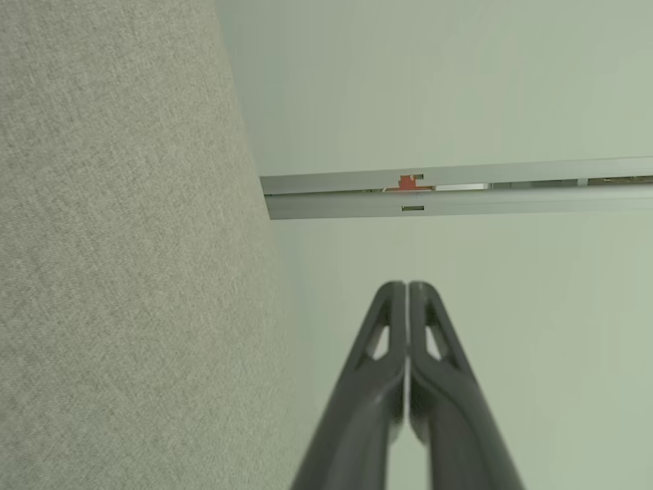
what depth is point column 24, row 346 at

about 0.184 m

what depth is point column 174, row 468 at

about 0.265 m

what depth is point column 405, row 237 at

about 0.788 m

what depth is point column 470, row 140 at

about 0.694 m

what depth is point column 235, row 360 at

about 0.343 m

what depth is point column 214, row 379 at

about 0.313 m

